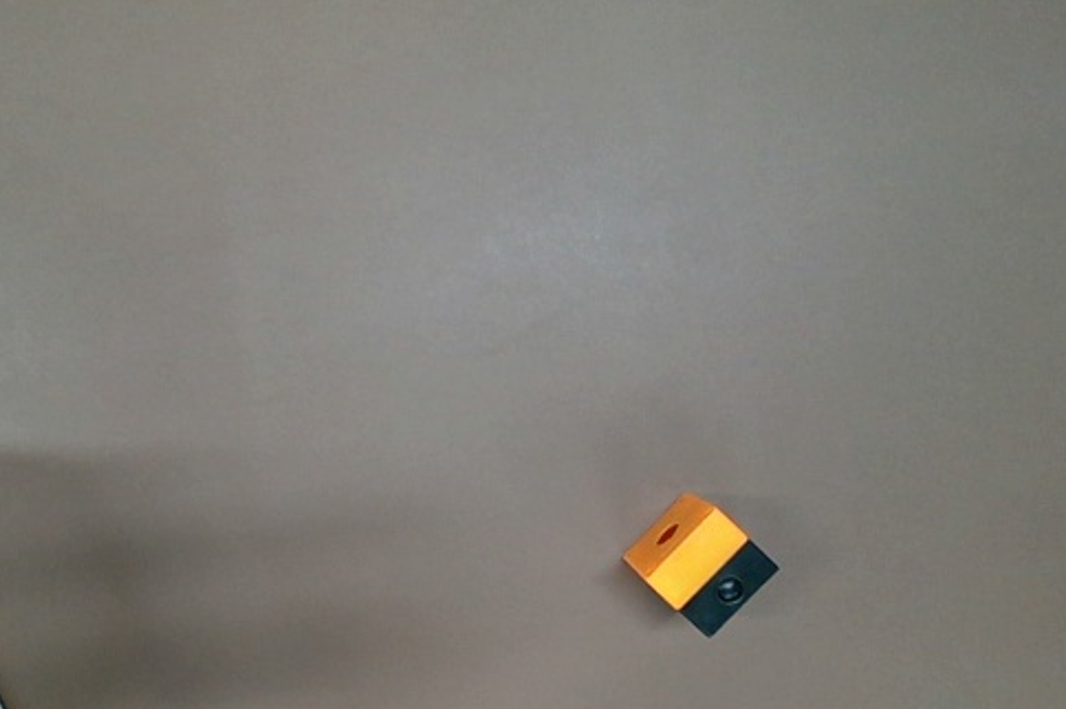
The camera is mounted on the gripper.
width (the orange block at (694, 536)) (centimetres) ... 7.1
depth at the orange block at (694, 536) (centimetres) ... 59.0
